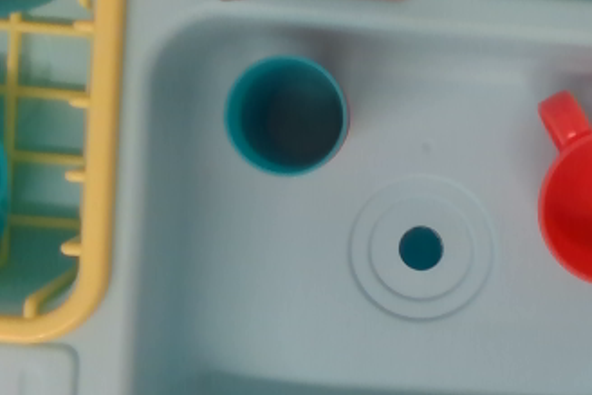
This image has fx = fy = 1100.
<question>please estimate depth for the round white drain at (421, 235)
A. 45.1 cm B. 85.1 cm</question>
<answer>A</answer>
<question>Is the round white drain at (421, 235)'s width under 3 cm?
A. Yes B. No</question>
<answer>B</answer>
